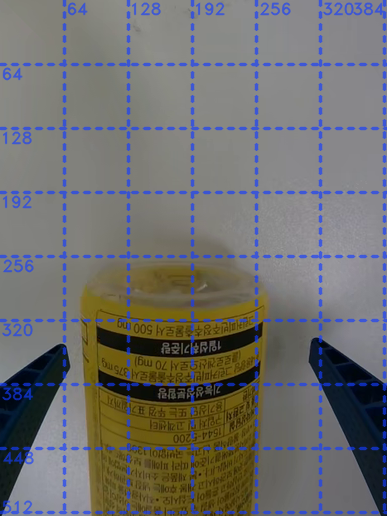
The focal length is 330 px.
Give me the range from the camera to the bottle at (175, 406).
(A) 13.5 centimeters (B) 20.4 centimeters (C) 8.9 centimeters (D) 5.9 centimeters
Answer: C
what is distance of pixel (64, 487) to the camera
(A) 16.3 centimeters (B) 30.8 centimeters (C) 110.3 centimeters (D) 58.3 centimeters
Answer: A
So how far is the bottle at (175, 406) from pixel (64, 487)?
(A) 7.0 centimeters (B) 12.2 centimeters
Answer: B
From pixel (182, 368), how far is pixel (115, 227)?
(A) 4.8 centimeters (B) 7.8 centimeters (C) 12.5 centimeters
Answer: B
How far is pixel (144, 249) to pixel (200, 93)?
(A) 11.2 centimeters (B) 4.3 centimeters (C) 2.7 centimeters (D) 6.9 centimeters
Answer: D
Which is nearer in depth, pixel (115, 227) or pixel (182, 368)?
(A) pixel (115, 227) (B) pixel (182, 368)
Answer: B
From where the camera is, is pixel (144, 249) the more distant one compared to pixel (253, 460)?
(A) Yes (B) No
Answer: A
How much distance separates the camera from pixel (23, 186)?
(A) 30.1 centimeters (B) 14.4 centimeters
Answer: B
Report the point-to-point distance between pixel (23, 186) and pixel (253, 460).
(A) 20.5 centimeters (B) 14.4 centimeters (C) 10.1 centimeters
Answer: B
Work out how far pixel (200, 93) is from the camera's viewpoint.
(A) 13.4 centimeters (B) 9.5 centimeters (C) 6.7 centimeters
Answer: A
